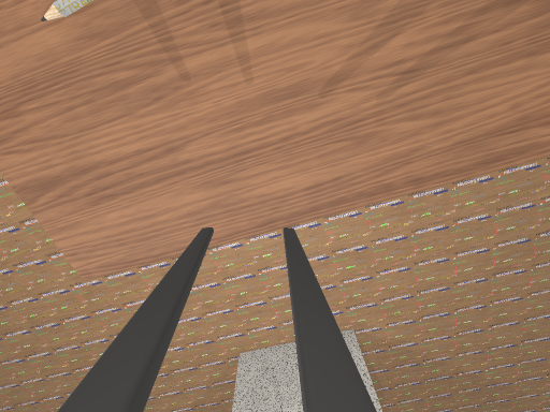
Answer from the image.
Taking depth into account, the spot at pixel (389, 143) and the spot at pixel (240, 160) are 132 mm apart.
Along the camera's viewing axis, the spot at pixel (406, 32) is 182 mm out.
The camera is separated from the spot at pixel (532, 306) by 1246 mm.
